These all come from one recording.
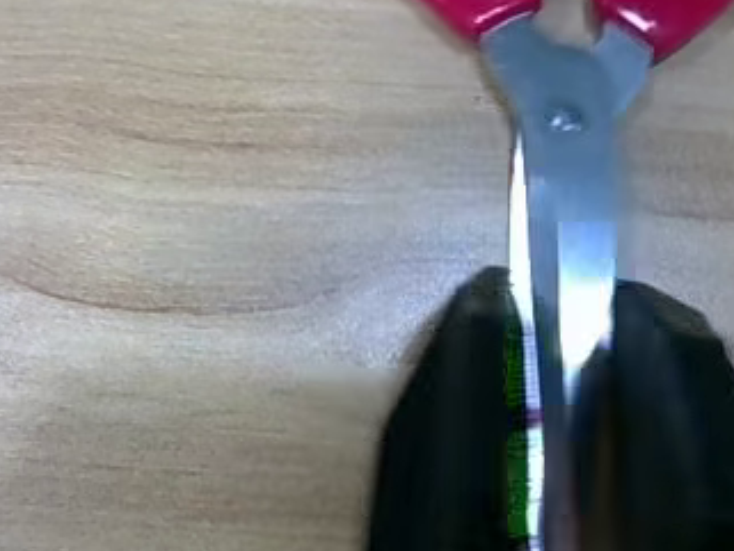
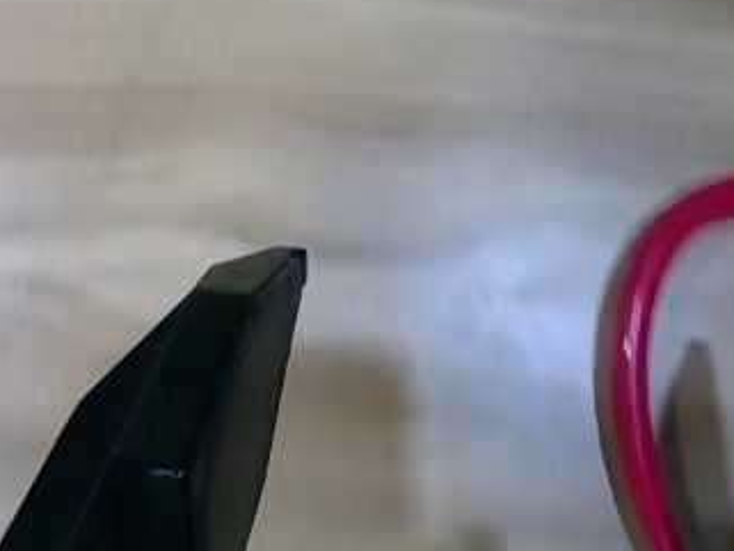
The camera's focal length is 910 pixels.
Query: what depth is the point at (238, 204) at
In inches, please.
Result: 6.4
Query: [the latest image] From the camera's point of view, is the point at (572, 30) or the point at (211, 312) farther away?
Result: point at (572, 30)
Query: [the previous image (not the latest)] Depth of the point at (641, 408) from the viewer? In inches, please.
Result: 3.7
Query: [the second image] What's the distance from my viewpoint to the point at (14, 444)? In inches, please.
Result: 6.2
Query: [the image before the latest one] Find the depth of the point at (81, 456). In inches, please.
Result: 4.6
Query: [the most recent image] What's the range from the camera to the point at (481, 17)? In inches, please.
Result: 6.4
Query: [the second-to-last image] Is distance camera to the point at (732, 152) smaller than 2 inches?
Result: No
